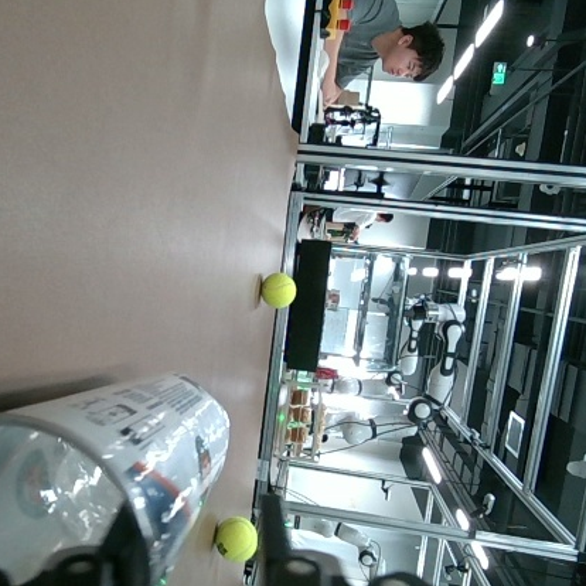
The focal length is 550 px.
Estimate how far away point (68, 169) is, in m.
0.238
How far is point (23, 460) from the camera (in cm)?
19.5
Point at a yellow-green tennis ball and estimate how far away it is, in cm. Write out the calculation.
Location: (237, 535)
Edges: (235, 517), (235, 561)
Apparent size = 561 - 517 = 44 px
True size ≈ 6.5 cm
Depth = focal length * true size / apparent size = 550 * 6.5 / 44 = 81.2 cm
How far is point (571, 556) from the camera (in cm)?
195.8
